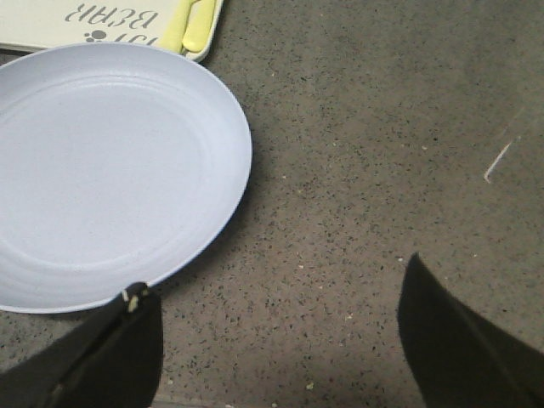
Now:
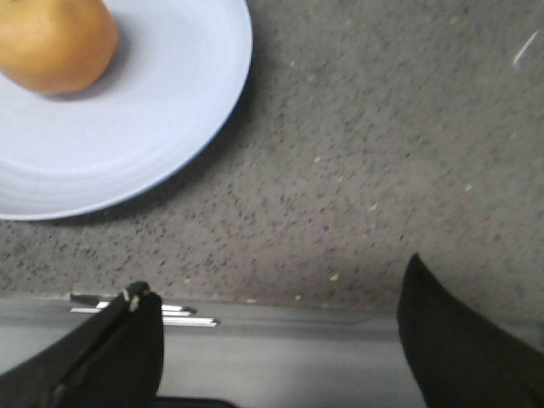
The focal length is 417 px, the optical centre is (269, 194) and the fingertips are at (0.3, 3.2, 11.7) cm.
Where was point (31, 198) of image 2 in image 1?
[35, 291]
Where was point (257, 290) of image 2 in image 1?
[236, 395]
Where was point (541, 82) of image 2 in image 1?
[499, 207]
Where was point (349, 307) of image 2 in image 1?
out of view
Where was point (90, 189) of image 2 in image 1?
[90, 286]
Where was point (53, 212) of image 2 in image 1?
[53, 307]
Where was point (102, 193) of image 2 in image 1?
[102, 290]
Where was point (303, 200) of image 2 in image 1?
[286, 305]
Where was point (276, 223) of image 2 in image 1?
[259, 327]
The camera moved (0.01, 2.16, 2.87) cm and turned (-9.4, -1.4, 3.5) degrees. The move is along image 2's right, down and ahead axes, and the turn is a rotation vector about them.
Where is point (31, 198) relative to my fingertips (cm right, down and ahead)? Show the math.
Same point in image 1: (35, 291)
Lens distortion: small
Without the rotation = (35, 291) rotated by (9.4, 1.4, -3.5) degrees = (58, 233)
Shift in y = 233 - 198 = 35 px
Pixels from centre = 233 - 194 = 39 px
Depth = (focal length · move down - pixels from centre · move ahead) / shift = (417 · 2.16 - 39 · 2.87) / 35 = (900.72 - 111.93) / 35 = 788.79 / 35 = 22.5 cm
Right of the camera ≈ -12.6 cm
Down from the camera ≈ 0.2 cm
Offset = (right, down, depth) - fingertips = (-12.6, 0.2, 22.5) - (0.3, 3.2, 11.7) = (-12.9, -3.0, 10.8) cm
Would the fingertips close on that exact spot? no
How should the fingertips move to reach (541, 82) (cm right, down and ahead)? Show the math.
Same point in image 1: (499, 207)
Lens distortion: small
Without the rotation = (499, 207) rotated by (9.4, 1.4, -3.5) degrees = (513, 123)
Shift in y = 123 - 82 = 41 px
Pixels from centre = 123 - 194 = -71 px
Depth = (focal length · move down - pixels from centre · move ahead) / shift = (417 · 2.16 - (-71) · 2.87) / 41 = (900.72 - (-203.77)) / 41 = 1104.49 / 41 = 26.9 cm
Right of the camera ≈ 17.4 cm
Down from the camera ≈ -7.1 cm
Offset = (right, down, depth) - fingertips = (17.4, -7.1, 26.9) - (0.3, 3.2, 11.7) = (17.1, -10.3, 15.2) cm
Would the fingertips close on that exact spot? no
